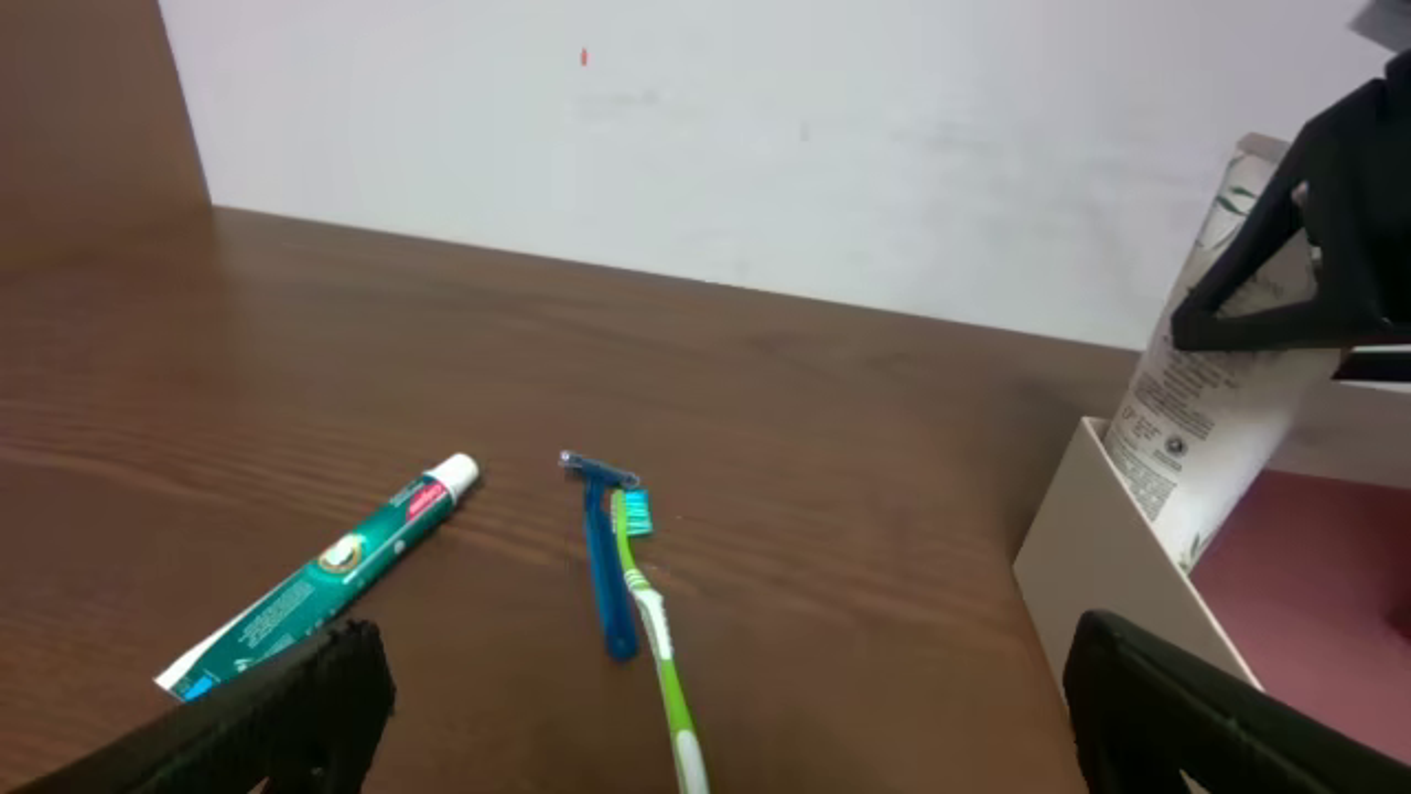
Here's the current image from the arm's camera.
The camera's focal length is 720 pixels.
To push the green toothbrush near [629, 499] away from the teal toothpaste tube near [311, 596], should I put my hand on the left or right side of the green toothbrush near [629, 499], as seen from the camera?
left
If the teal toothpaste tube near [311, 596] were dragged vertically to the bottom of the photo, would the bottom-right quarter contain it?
no
